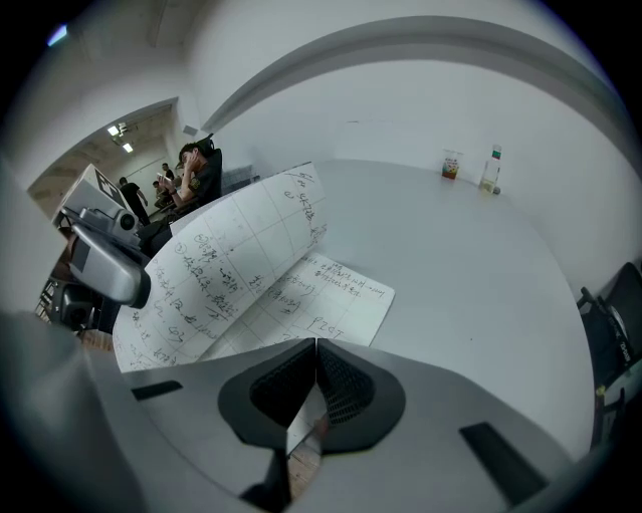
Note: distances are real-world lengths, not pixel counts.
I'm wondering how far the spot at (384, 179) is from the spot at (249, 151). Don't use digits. One hundred fifty-seven centimetres.
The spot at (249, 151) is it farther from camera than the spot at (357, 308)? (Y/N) Y.
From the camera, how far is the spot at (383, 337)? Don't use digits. Ten centimetres.
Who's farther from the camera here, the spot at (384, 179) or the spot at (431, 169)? The spot at (431, 169).
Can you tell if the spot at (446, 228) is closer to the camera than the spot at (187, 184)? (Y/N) Y.
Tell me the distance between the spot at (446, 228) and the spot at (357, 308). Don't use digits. Twenty-two centimetres.
